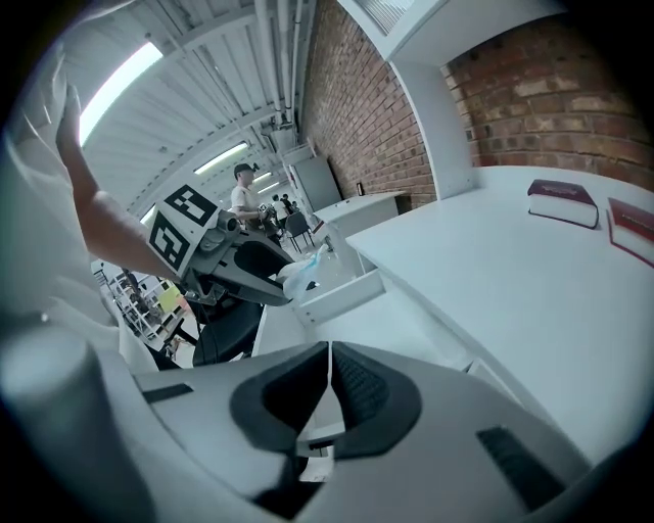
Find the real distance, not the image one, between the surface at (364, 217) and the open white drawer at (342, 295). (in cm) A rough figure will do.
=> 71 cm
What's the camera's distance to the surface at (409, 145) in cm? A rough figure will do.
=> 73 cm
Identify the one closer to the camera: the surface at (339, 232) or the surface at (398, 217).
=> the surface at (398, 217)
